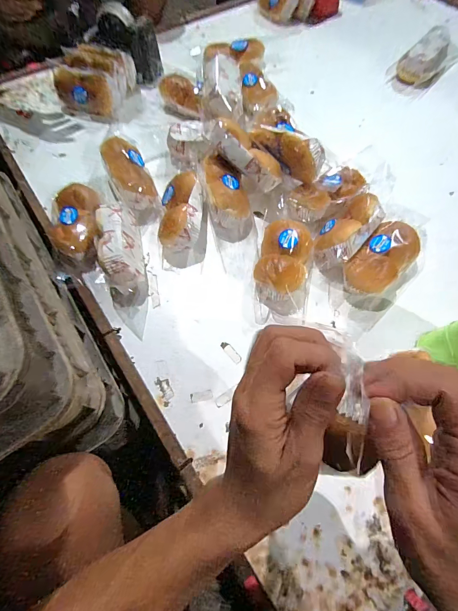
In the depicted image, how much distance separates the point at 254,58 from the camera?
0.748 metres

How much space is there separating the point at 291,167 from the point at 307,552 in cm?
53.5

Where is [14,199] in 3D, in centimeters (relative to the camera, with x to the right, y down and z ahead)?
(-39.9, -19.7, 61.5)

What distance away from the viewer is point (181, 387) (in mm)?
459

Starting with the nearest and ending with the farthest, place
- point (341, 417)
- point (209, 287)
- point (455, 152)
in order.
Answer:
point (341, 417) < point (209, 287) < point (455, 152)

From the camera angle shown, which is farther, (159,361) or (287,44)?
(287,44)

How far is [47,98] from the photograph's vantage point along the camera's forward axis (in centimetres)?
73.3

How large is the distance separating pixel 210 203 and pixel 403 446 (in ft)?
1.485

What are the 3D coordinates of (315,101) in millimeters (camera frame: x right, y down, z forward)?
(188, -441, 715)

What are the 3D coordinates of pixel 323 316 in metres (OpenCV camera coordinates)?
(0.142, 0.016, 0.498)

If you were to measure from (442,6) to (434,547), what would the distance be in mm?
1300

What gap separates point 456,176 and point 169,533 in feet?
2.427

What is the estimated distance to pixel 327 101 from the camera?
0.717m

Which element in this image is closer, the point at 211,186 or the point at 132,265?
the point at 132,265

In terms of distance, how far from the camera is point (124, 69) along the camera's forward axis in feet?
2.286

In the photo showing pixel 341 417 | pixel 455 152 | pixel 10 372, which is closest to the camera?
pixel 341 417

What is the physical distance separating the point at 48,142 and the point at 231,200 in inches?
17.00

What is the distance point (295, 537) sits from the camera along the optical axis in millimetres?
385

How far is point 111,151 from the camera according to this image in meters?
0.565

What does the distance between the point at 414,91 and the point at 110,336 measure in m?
0.818

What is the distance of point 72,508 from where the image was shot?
26.2 centimetres

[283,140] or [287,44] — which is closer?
[283,140]

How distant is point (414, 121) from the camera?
0.696 meters
